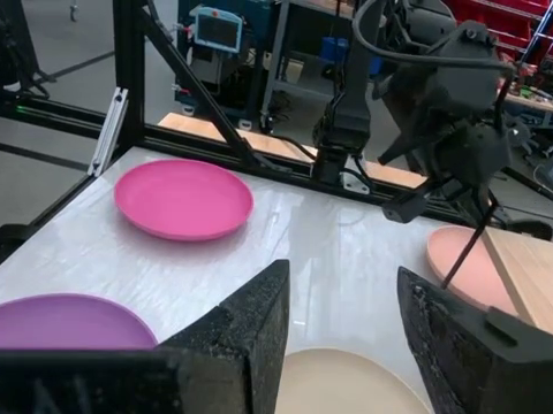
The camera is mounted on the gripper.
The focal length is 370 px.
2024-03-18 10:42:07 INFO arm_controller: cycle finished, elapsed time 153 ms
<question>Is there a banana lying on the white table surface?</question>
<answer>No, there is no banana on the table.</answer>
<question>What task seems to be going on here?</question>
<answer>A robot seems to be getting ready to handle or sort the plates on the table.</answer>
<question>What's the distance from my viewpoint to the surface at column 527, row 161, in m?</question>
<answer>3.31m</answer>
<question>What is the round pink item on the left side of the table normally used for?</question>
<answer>It looks like a plate, which is normally used for serving or holding food.</answer>
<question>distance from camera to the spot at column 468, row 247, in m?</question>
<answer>0.43m</answer>
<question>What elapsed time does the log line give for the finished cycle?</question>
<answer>The log line gives an elapsed time of 153 ms.</answer>
